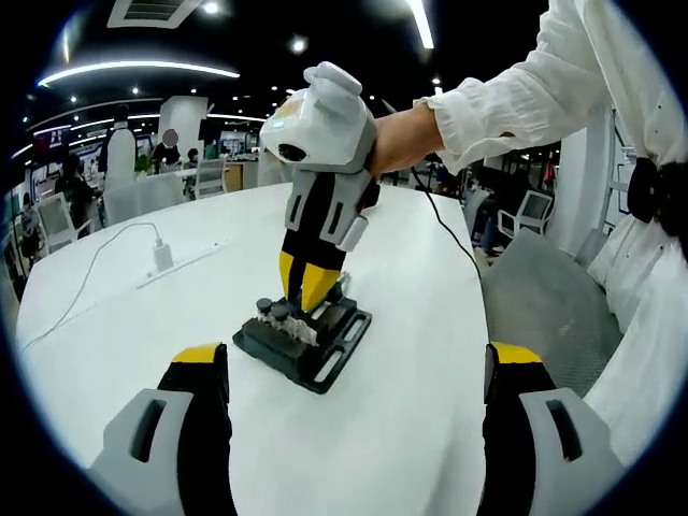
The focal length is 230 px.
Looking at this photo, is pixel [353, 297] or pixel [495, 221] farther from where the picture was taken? pixel [495, 221]
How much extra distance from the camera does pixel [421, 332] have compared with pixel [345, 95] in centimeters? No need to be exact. about 18cm
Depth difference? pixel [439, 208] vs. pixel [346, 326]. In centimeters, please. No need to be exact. about 90cm
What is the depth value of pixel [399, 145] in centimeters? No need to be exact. about 18cm
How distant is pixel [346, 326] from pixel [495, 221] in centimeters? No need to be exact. about 275cm
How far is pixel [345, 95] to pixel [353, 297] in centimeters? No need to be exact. about 31cm
